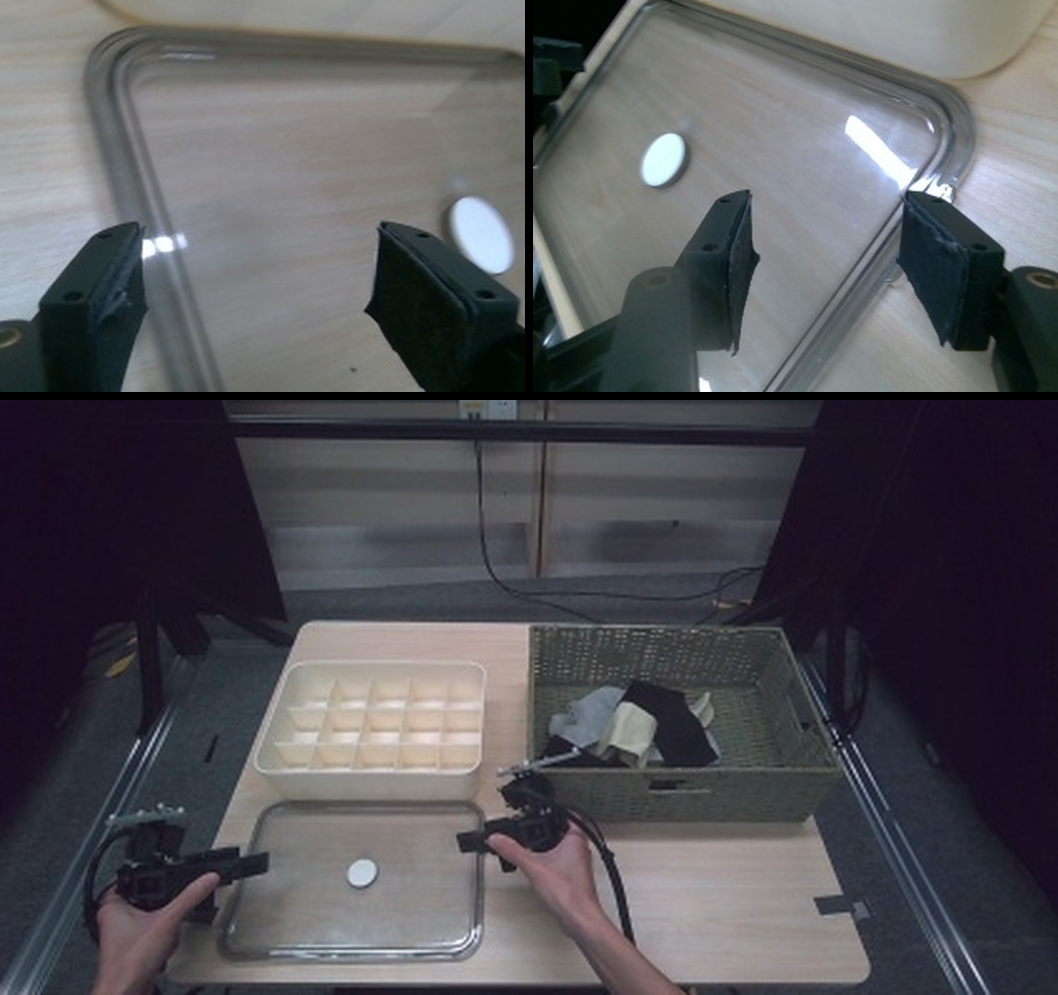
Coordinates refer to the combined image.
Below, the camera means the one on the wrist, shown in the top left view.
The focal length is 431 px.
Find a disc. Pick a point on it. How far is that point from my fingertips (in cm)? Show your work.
Where the fingertips would meet: at (255, 254), depth ≈ 11.4 cm
Disc: at (482, 232), depth ≈ 18.6 cm
Ahead = object depth - fingertip depth = 18.6 - 11.4 = 7.2 cm
Right of the fingertips ≈ 10.5 cm
Down from the fingertips ≈ -0.5 cm
Total distance = sqrt(ahead^2 + right^2 + down^2) = sqrt(7.2^2 + 10.5^2 + (-0.5)^2) = 12.7 cm
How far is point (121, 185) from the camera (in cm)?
13.0
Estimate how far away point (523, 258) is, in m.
0.202
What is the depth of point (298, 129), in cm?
17.0
